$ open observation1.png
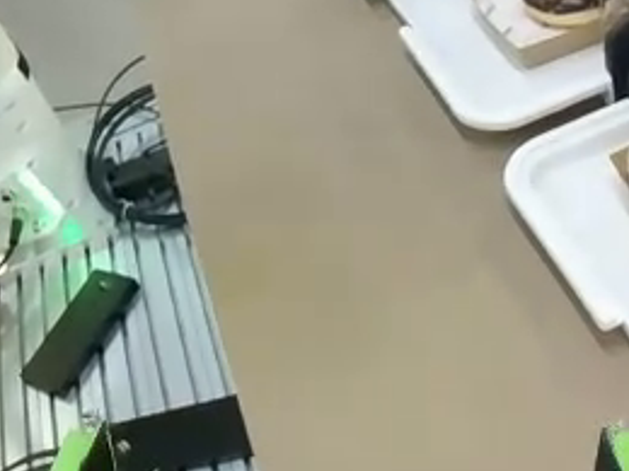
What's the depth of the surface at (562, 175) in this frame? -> Approximately 0.646 m
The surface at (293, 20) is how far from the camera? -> Approximately 0.919 m
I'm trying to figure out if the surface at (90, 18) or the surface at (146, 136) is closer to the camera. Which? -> The surface at (146, 136)
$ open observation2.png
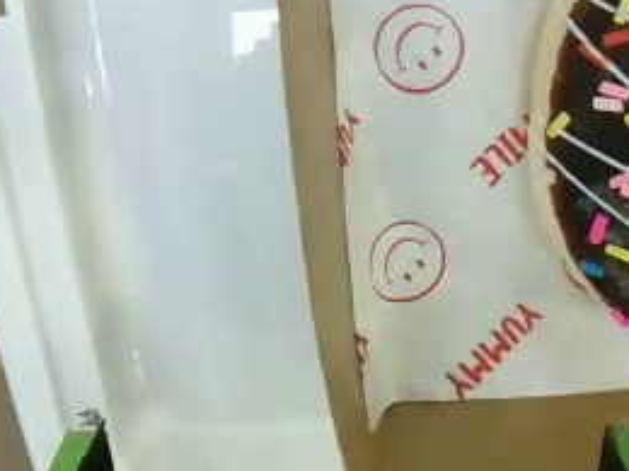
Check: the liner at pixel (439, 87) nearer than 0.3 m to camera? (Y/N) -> Y
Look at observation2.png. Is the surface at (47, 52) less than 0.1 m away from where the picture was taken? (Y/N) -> N
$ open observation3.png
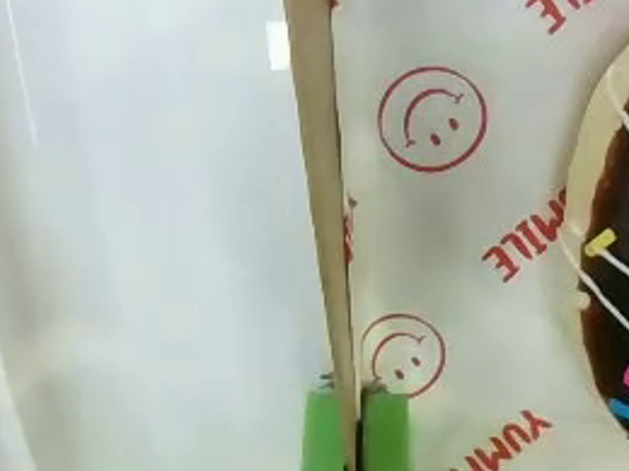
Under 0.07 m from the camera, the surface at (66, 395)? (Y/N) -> N
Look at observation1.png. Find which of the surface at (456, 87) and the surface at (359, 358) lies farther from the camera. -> The surface at (456, 87)
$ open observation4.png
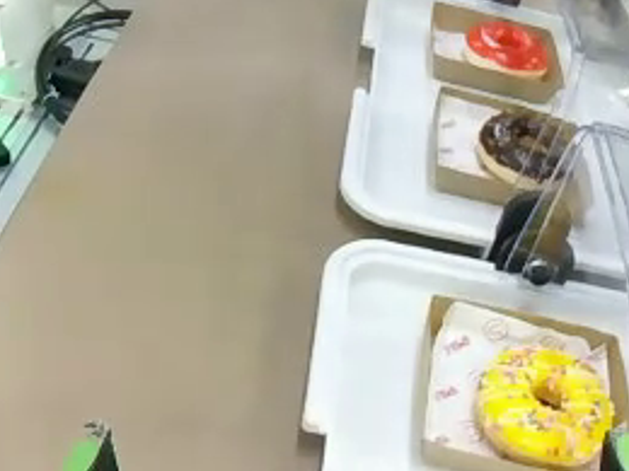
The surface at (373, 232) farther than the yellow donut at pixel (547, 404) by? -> Approximately 0.146 m
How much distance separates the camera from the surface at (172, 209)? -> Approximately 0.681 m
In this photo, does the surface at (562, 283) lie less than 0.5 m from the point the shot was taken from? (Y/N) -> N
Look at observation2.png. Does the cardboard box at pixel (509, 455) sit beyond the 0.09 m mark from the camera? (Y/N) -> Y
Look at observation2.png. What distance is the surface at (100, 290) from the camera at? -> Approximately 0.179 m
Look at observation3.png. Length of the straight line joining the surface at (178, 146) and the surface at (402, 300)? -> Approximately 0.048 m
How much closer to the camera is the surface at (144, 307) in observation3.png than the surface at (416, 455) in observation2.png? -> 0.035 m
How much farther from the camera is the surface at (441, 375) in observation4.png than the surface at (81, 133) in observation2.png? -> 0.420 m
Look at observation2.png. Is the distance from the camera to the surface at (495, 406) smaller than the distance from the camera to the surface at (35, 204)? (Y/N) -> N
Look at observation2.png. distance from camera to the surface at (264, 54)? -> Approximately 0.171 m
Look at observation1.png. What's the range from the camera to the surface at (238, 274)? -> Approximately 0.693 m
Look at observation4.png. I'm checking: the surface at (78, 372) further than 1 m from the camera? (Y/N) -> N
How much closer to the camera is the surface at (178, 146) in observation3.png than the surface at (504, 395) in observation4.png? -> 0.408 m
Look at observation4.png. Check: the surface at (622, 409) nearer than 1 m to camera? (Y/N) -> Y
